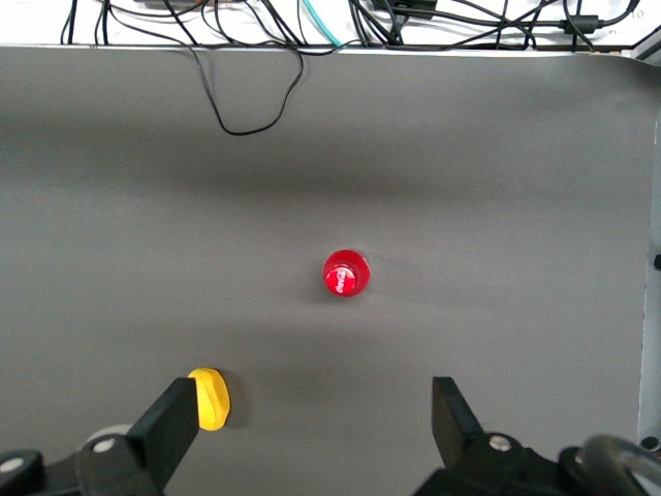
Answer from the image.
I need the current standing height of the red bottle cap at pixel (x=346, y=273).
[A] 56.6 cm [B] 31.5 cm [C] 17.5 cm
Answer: [C]
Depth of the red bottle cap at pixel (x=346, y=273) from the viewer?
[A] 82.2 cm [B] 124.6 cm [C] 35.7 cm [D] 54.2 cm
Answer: [C]
